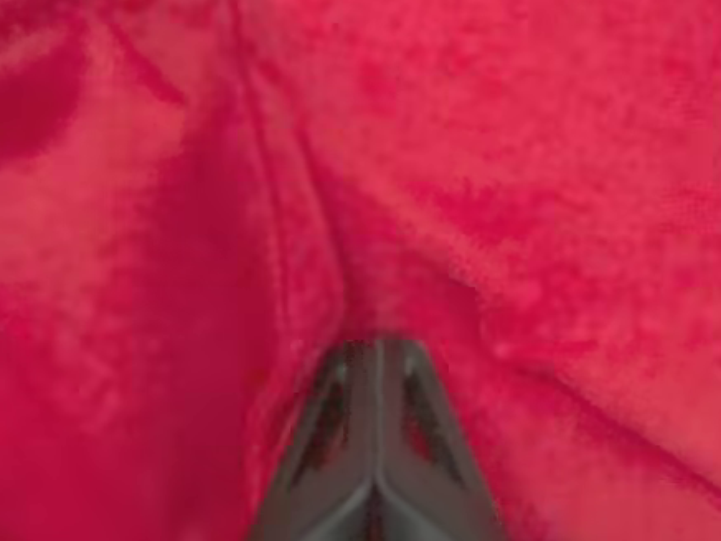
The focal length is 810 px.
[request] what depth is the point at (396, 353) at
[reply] 9.9 centimeters.
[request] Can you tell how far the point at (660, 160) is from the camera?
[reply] 10.8 centimeters.
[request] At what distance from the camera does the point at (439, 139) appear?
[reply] 11.4 centimeters.
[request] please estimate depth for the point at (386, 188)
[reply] 11.3 centimeters.
